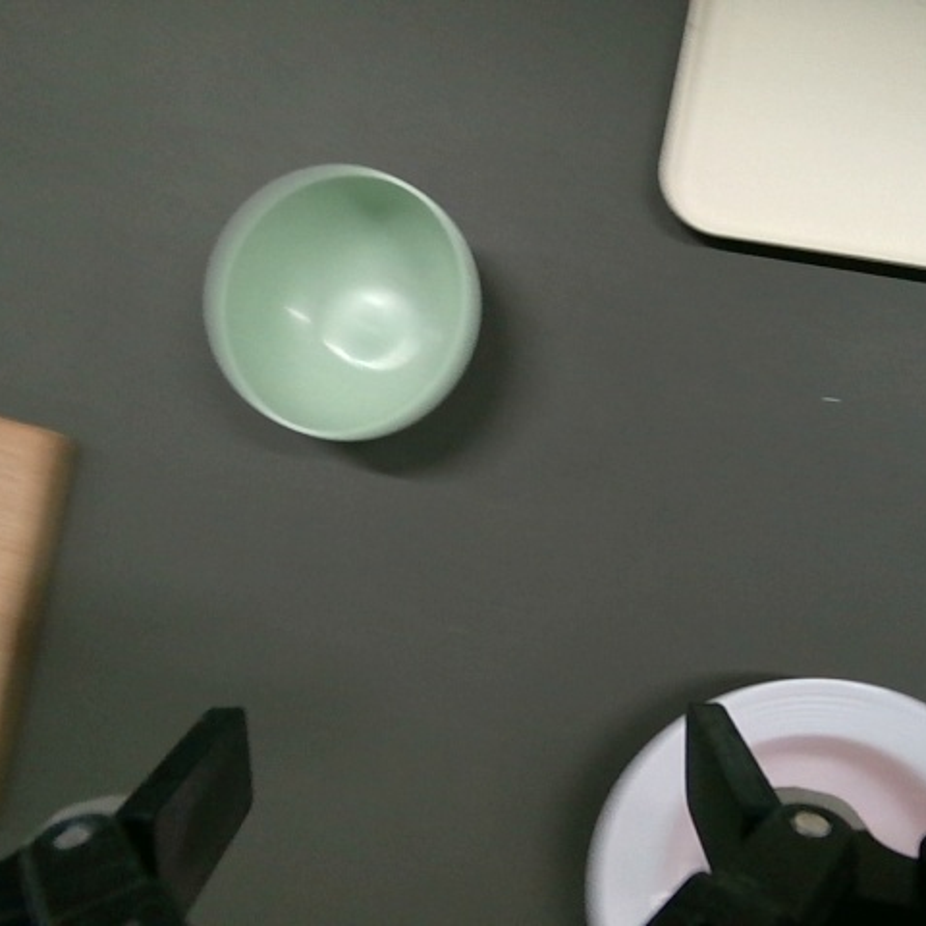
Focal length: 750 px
1. How far away along the pointing direction is the plate located at (878, 743) from the gripper fingertips?
The forward distance from the fingertips along the gripper's axis to the plate located at (878, 743) is 7.9 inches.
2. Need the left-right offset of the plate located at (878, 743) wrt the fingertips.
With respect to the gripper tips, the lateral displacement of the plate located at (878, 743) is 7.5 inches right.
